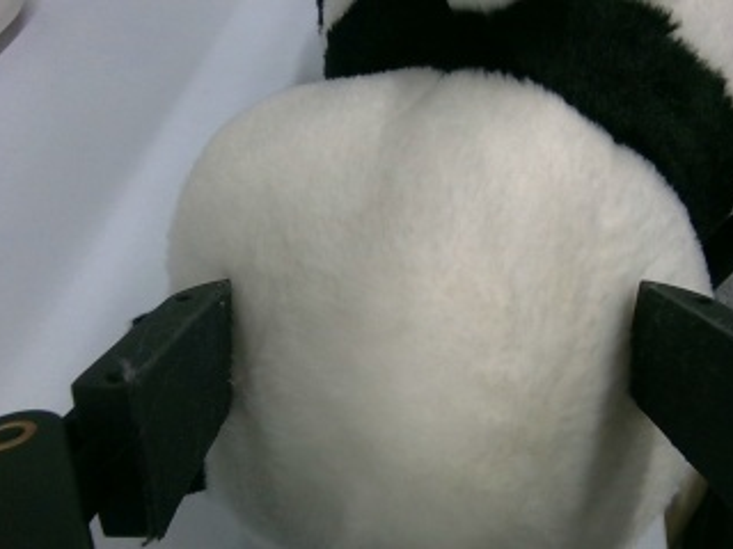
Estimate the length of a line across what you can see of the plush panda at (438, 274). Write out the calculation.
Actual size ≈ 10.9 cm
Edge pixels: (172, 274), (706, 274)
Size in pixels = 706 − 172 = 534 px
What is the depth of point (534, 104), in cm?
10.0
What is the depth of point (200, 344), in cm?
8.0
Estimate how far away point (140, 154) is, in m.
0.209
